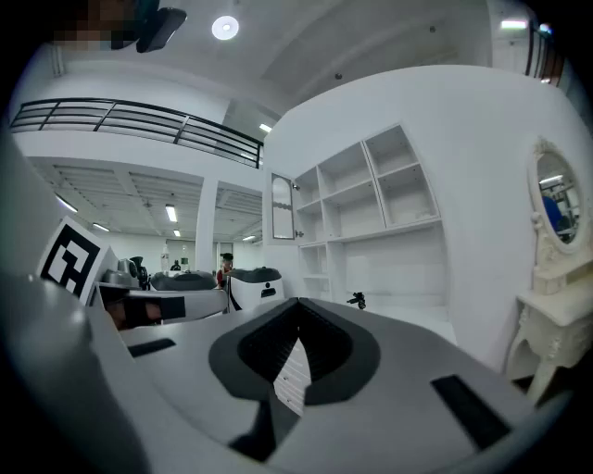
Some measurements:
* **pixel <220, 165> or the small black fitting seen at <358, 300> farther away:** pixel <220, 165>
* **pixel <192, 192>-pixel <265, 262> closer to camera:** pixel <265, 262>
* **pixel <422, 247> z-depth:** 0.67 meters
* **pixel <259, 203> vs pixel <401, 153> closest:** pixel <401, 153>
* **pixel <296, 202> depth estimate:** 1.17 meters
* **3D dist the small black fitting seen at <358, 300> to pixel <296, 202>:** 0.87 meters
* **pixel <192, 192> ↔ pixel <401, 153> distance:** 3.21 meters
